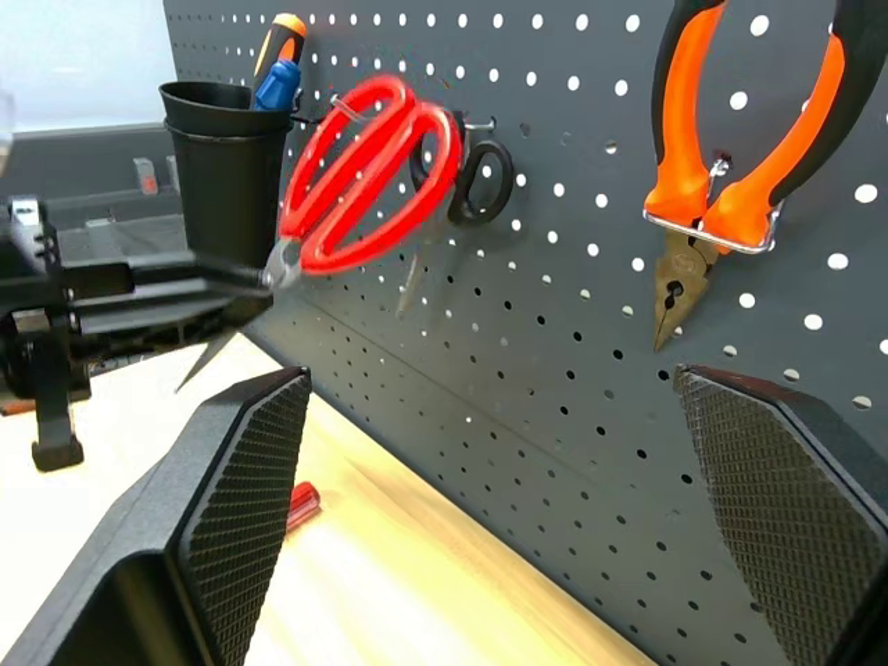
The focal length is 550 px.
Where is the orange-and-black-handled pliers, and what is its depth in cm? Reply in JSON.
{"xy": [738, 221], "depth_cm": 18.7}
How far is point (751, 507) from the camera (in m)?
0.081
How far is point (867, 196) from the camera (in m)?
0.172
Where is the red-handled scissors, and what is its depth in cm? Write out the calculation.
Location: (405, 118)
Edges: (306, 273), (422, 101)
Apparent size = √((422 - 306)² + (273 - 101)²) = 207 px
Physical size ≈ 8.3 cm
Depth = focal length × physical size / apparent size = 550 × 8.3 / 207 = 22.1 cm
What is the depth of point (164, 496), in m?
0.064
